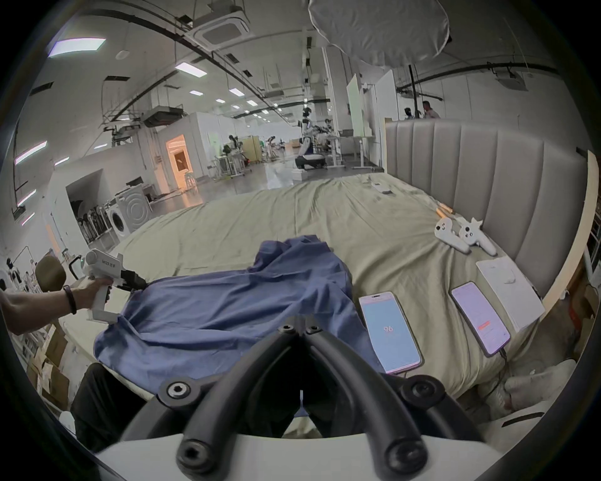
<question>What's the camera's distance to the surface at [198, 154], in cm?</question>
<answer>580.7 centimeters</answer>
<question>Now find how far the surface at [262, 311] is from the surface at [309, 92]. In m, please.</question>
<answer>7.985 meters</answer>
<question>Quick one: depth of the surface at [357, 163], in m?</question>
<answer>3.995 meters</answer>
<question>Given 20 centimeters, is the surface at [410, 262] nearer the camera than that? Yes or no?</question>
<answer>no</answer>
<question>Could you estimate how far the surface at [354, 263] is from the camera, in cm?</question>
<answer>39.4 centimeters</answer>
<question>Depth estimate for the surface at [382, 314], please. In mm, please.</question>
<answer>268 millimeters</answer>
